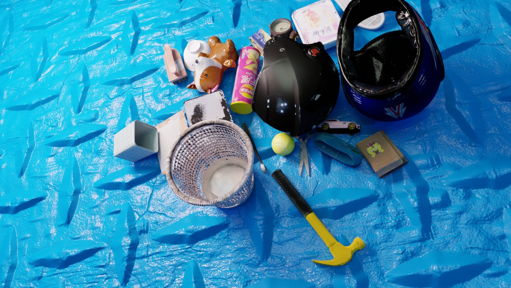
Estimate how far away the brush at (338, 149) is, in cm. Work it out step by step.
Opposite edges: (314, 136), (361, 162)
Actual size parallel to the image plane ≈ 14.3 cm
Size in the image = √((361 − 314)² + (162 − 136)²) = 54 px
Focal length ≈ 370 px
Distance = focal length × actual size ÷ size in the image = 370 × 14.3 ÷ 54 = 98.0 cm
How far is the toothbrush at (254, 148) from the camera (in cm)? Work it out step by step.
Opposite edges: (242, 122), (265, 172)
Actual size parallel to the image plane ≈ 16.2 cm
Size in the image = √((265 − 242)² + (172 − 122)²) = 55 px
Distance = focal length × actual size ÷ size in the image = 370 × 16.2 ÷ 55 = 109.0 cm
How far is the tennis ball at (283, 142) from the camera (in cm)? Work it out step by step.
Opposite edges: (271, 144), (295, 144)
Actual size parallel to the image plane ≈ 6.7 cm
Size in the image = 295 − 271 = 24 px
Distance = focal length × actual size ÷ size in the image = 370 × 6.7 ÷ 24 = 103.3 cm
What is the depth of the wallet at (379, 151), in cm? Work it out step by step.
Opposite edges: (369, 136), (394, 170)
Actual size parallel to the image plane ≈ 11.3 cm
Size in the image = √((394 − 369)² + (170 − 136)²) = 42 px
Distance = focal length × actual size ÷ size in the image = 370 × 11.3 ÷ 42 = 99.5 cm
